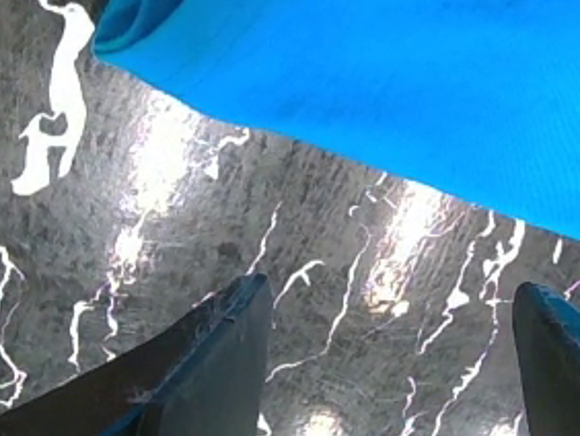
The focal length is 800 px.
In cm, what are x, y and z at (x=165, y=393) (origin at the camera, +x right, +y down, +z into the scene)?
(-1.4, 2.0, 9.3)

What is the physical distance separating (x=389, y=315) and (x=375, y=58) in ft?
0.30

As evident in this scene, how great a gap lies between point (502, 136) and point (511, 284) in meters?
0.06

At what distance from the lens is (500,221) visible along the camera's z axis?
0.26 meters

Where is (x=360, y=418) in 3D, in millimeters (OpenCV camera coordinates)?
(26, 72, 291)

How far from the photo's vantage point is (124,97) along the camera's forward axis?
21.0cm

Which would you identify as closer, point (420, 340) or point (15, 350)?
point (15, 350)

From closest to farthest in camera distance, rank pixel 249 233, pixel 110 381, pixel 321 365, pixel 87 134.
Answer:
pixel 110 381 → pixel 87 134 → pixel 249 233 → pixel 321 365

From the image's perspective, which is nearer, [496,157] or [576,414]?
[576,414]

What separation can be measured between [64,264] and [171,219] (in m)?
0.03

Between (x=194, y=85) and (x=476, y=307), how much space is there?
13.3 cm

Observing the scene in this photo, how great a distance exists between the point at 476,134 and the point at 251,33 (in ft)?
0.26

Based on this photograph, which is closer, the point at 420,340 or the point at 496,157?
the point at 496,157

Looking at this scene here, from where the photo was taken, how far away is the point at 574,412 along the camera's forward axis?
10.1cm

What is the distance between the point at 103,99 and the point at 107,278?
2.15 inches

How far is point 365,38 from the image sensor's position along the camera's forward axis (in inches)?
8.44

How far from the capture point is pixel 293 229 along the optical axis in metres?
0.24

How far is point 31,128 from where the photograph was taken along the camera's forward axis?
8.21 inches

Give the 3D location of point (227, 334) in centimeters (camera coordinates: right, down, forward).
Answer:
(-0.8, 1.6, 11.5)

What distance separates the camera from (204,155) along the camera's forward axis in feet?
0.73

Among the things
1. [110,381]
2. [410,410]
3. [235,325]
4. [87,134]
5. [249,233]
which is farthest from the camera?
[410,410]

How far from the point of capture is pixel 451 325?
27.8cm

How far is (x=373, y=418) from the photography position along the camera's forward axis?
0.958ft
